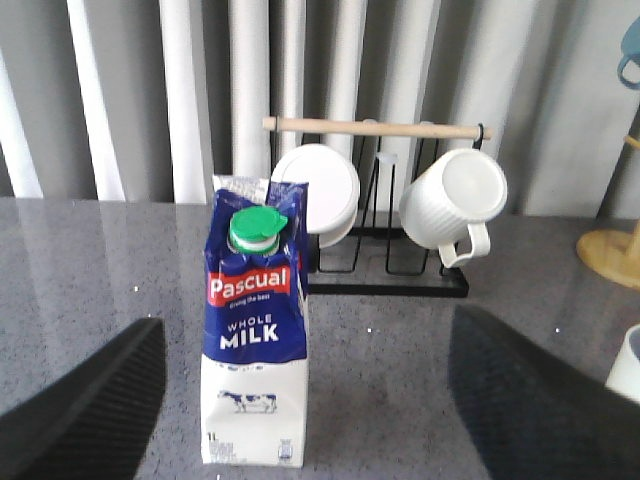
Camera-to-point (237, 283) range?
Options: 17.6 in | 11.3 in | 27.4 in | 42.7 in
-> 11.3 in
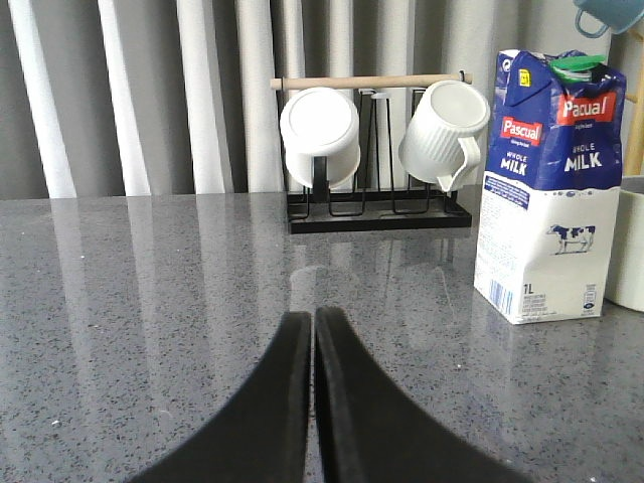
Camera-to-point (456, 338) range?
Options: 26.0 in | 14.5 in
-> 14.5 in
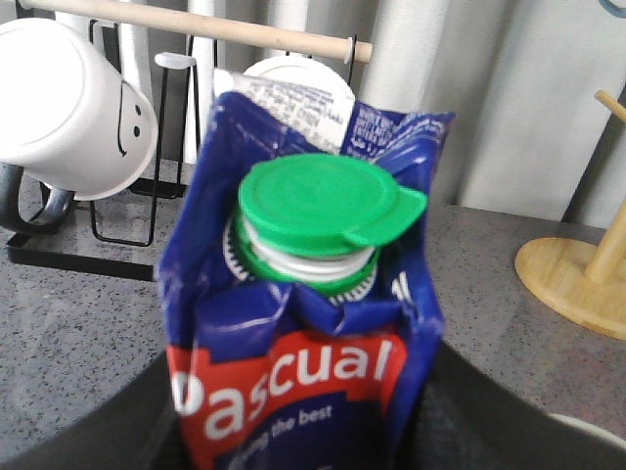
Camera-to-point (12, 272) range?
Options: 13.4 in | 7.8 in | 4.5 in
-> 13.4 in
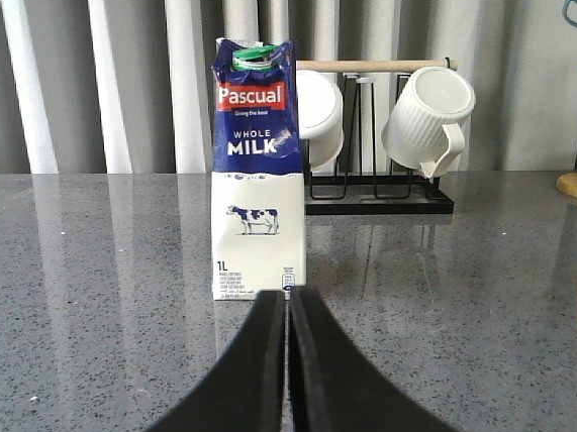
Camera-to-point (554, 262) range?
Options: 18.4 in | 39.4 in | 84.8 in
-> 18.4 in
